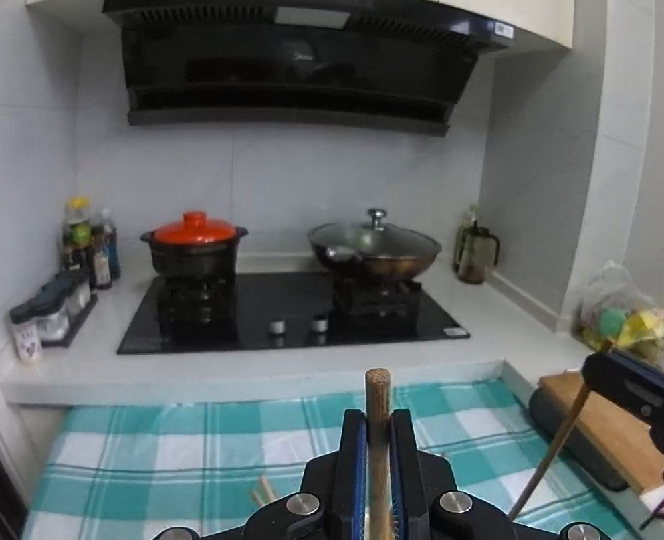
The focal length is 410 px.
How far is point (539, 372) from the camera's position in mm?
725

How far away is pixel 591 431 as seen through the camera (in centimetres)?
51.5

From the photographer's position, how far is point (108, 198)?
3.444 feet

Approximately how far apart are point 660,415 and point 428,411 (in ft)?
2.04

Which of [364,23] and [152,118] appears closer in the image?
[364,23]

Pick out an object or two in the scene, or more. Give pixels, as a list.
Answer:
- thick chopstick (378,409)

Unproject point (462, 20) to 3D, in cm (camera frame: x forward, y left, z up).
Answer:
(74.1, -26.1, 54.6)

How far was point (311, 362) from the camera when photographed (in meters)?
0.73

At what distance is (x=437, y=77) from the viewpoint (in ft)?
3.15

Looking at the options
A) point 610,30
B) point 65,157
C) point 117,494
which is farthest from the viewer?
point 65,157

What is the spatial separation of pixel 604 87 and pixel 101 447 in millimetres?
1206

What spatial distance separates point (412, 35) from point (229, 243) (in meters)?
0.64

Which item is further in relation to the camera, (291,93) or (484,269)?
(484,269)

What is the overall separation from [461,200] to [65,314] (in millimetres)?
1150

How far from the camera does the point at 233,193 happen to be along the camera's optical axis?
1.13 meters

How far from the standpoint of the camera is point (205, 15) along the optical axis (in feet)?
2.38

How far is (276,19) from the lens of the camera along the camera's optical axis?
2.580ft

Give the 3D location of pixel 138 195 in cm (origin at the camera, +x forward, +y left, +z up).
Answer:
(107.0, 55.0, 22.0)
